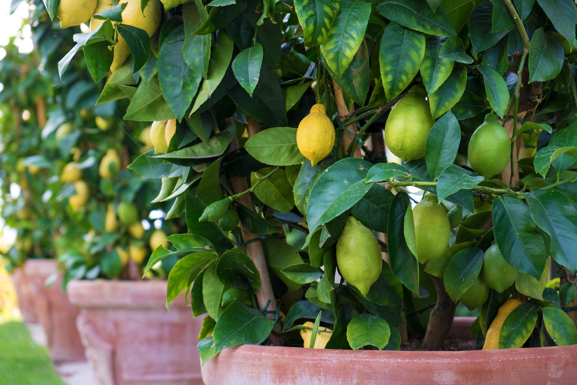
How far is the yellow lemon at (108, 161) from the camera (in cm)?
404.1
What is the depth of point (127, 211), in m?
3.911
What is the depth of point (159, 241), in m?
3.831
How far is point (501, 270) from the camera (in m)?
1.778
